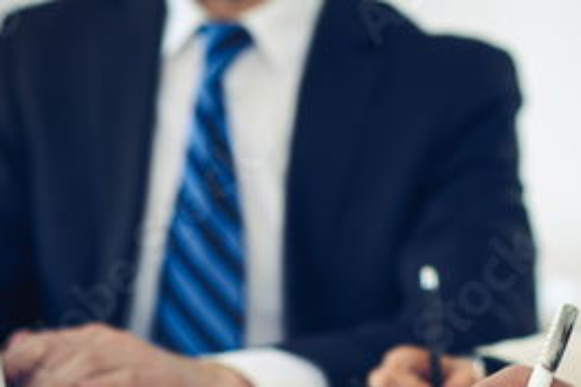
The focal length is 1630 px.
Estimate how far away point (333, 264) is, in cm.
152.3
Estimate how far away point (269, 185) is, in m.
1.56
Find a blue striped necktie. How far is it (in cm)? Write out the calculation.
Position in the image: (205, 223)
Opposite edges: (196, 355), (223, 25)
Apparent size = √((223 − 196)² + (355 − 25)²) = 331 px
Actual size ≈ 30.3 cm
Depth = focal length × actual size / apparent size = 1630 × 30.3 / 331 = 149.2 cm
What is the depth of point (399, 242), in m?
1.54
